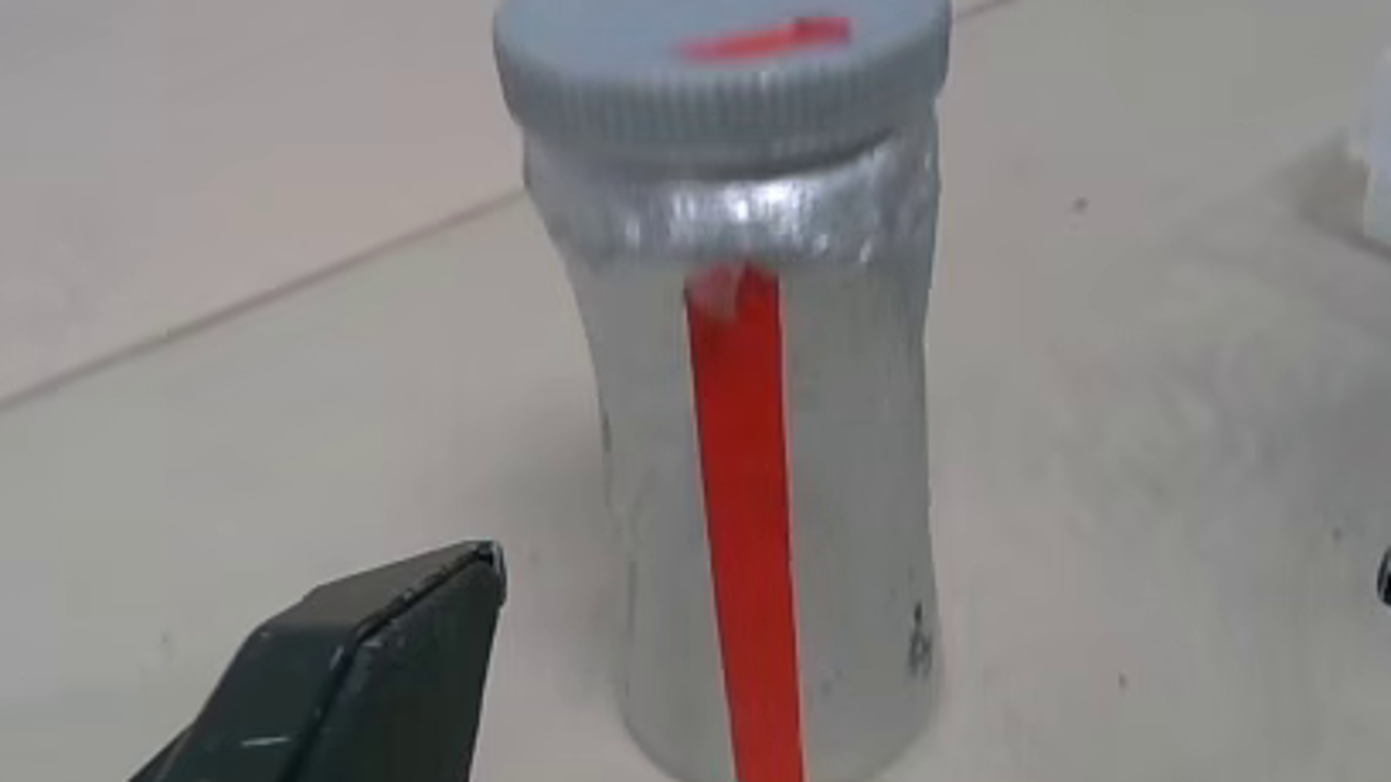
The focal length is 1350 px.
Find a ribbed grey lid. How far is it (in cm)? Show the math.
Position in the image: (688, 39)
Edges: (494, 42), (947, 42)
Size in pixels = 947 - 494 = 453 px
Physical size: about 4.7 cm
Distance = focal length * physical size / size in pixels = 1350 * 4.7 / 453 = 14.0 cm
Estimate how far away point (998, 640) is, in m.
0.21
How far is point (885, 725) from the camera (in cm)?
19.2
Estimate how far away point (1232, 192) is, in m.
0.32
